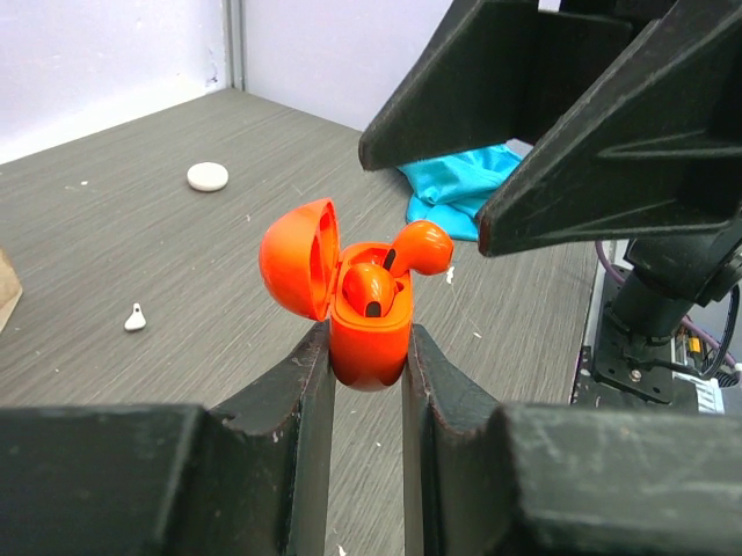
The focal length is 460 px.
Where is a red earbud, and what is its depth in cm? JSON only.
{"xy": [421, 248], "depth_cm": 11.4}
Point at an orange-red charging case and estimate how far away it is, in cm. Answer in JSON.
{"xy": [305, 265], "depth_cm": 10.2}
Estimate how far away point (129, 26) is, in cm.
67.0
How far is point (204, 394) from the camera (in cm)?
35.4
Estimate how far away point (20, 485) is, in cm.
3.1
